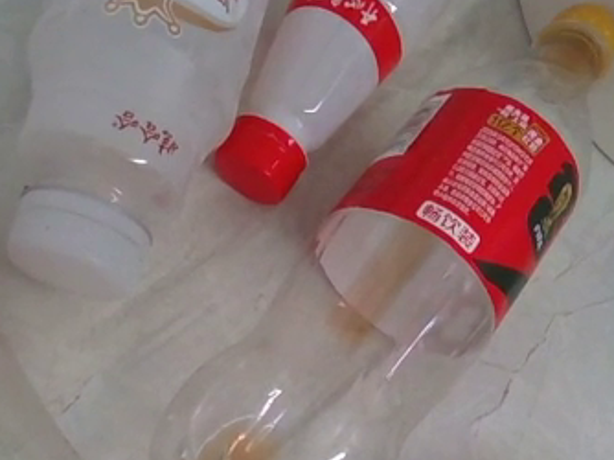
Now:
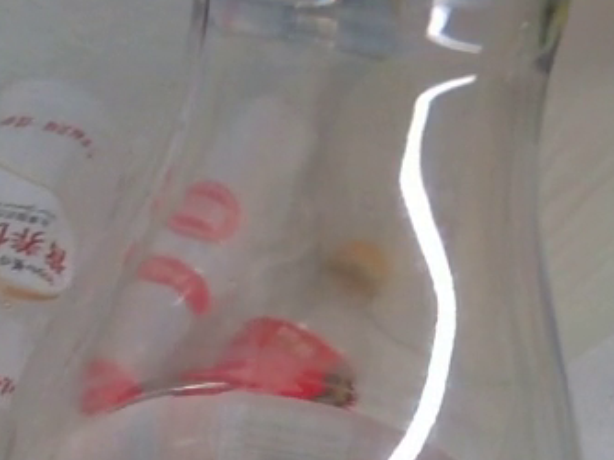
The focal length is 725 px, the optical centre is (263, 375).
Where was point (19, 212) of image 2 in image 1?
out of view
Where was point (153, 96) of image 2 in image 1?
out of view
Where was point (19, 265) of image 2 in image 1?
out of view
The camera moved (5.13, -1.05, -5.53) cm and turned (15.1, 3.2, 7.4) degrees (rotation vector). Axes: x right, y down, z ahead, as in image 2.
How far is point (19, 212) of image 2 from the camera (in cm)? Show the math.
Match in image 1: out of view, so can't triangulate
Depth ≈ 29.4 cm
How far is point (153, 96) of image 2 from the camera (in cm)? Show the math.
Match in image 1: out of view, so can't triangulate
Depth ≈ 44.0 cm
